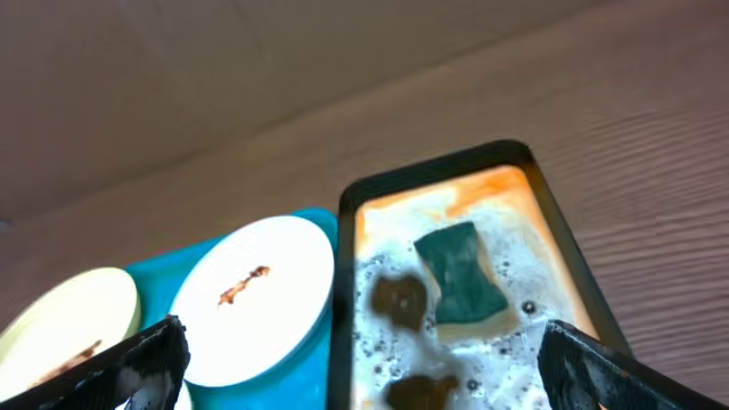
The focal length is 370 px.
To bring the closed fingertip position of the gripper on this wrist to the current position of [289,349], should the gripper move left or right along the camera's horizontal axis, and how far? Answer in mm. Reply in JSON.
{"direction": "left", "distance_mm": 62}

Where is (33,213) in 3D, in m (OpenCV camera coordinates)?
(-0.712, 0.022, 0.795)

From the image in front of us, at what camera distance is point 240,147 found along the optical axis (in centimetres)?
64.8

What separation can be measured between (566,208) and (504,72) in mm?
263

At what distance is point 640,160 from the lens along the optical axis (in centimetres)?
33.1

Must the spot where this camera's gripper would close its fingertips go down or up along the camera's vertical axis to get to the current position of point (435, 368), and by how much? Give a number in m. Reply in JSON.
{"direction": "down", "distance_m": 0.084}

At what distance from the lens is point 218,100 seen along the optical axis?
61.7cm

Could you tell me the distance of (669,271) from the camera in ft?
0.853

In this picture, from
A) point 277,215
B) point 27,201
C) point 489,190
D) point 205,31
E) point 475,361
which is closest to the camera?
point 475,361

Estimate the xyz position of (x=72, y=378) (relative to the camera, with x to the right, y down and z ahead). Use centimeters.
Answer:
(-5.0, 3.0, 6.3)

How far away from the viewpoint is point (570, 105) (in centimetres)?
41.3

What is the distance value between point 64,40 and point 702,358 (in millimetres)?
784

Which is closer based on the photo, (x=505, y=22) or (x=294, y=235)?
(x=294, y=235)

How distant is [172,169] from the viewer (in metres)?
0.693

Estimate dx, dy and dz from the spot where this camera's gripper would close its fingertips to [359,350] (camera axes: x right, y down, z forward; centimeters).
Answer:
(-0.1, 8.2, 20.0)

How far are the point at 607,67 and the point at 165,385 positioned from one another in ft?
1.727

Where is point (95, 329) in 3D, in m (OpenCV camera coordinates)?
(-0.316, 0.150, 0.434)

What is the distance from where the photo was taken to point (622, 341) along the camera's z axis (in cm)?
21.1

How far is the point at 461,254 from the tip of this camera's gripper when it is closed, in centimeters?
21.6

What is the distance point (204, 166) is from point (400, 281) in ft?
1.529

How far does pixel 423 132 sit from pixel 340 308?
265 millimetres

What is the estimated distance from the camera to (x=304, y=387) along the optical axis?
29.9 centimetres

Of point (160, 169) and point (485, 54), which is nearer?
point (485, 54)

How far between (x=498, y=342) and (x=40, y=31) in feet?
2.305

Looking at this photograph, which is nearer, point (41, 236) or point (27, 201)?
point (41, 236)

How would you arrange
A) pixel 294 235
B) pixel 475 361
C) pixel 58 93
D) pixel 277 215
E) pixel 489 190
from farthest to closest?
pixel 58 93 → pixel 277 215 → pixel 294 235 → pixel 489 190 → pixel 475 361

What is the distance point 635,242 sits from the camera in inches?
11.14
